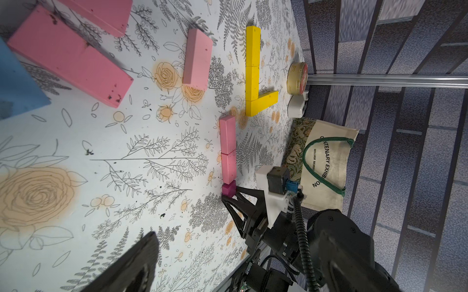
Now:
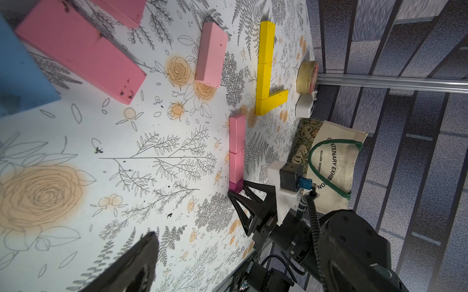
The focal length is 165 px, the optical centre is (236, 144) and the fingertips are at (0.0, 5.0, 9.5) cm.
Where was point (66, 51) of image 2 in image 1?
[55, 59]
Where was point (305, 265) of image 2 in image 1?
[297, 265]
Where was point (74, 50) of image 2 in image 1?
[62, 58]
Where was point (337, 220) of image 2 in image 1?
[323, 220]
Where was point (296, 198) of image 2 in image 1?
[284, 201]
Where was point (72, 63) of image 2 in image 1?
[61, 70]
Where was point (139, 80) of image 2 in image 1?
[127, 85]
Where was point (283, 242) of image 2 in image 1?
[275, 244]
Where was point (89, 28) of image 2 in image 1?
[77, 38]
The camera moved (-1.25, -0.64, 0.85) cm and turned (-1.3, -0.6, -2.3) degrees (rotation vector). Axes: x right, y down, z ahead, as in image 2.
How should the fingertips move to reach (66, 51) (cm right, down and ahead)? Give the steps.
Match in image 1: (55, 59)
Lens distortion: small
Without the rotation = (55, 59) rotated by (1.3, 0.6, 2.3) degrees = (60, 48)
Parallax in x = 60 - 66 = -6 px, too small to triangulate
Depth ≈ 9.7 cm
Right of the camera ≈ -10.1 cm
Down from the camera ≈ -5.2 cm
From the fingertips = (right, down, depth) - fingertips = (-10.1, -5.2, 9.7) - (0.0, 5.0, 9.5) = (-10.1, -10.2, 0.2) cm
Between the fingers? no
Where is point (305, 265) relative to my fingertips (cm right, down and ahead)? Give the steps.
Match in image 1: (297, 265)
Lens distortion: small, but non-square pixels can throw off triangulation
Depth ≈ 24.6 cm
Right of the camera ≈ 10.3 cm
Down from the camera ≈ 16.9 cm
From the fingertips = (right, down, depth) - fingertips = (10.3, 16.9, 24.6) - (0.0, 5.0, 9.5) = (10.3, 11.9, 15.1) cm
Between the fingers? no
